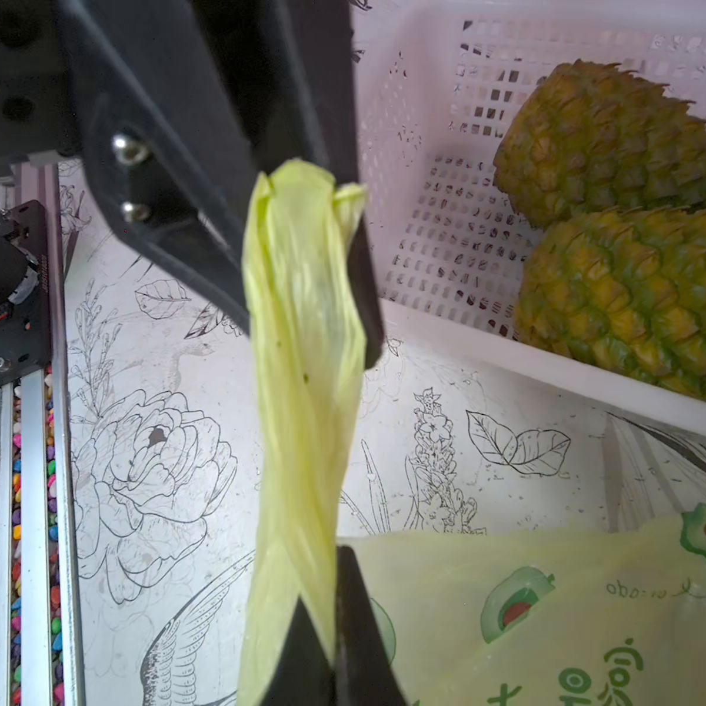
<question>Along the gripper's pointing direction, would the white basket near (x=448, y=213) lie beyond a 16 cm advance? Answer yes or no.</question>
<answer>Yes</answer>
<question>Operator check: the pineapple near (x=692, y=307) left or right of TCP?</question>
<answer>Right</answer>
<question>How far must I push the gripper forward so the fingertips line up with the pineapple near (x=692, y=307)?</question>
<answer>102 mm</answer>
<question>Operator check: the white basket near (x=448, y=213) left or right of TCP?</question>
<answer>Right</answer>
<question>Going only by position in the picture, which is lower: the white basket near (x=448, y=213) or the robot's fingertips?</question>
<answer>The robot's fingertips</answer>
